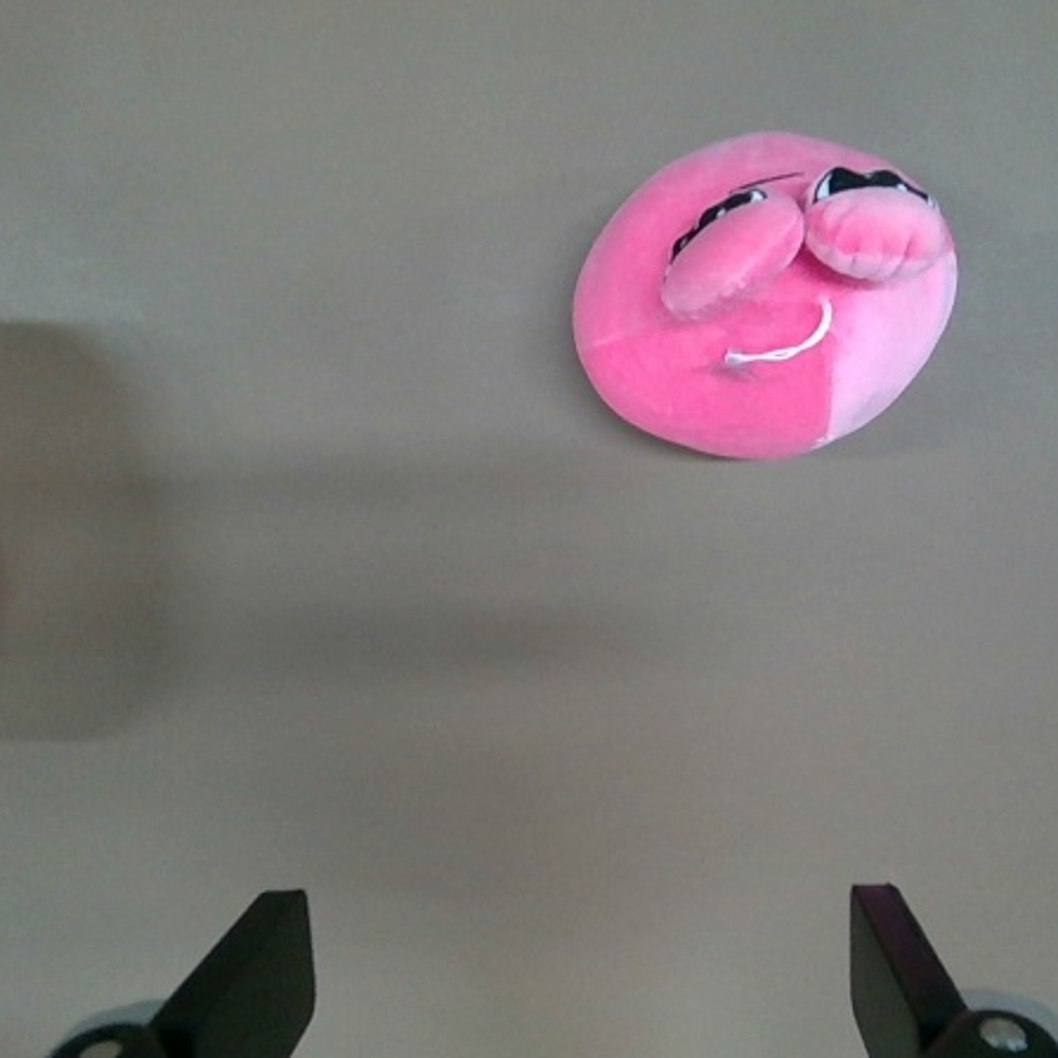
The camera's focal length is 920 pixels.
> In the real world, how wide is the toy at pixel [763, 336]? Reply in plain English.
That'd be about 16.4 centimetres.
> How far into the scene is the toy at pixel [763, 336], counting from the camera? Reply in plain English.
That's 39.3 centimetres.
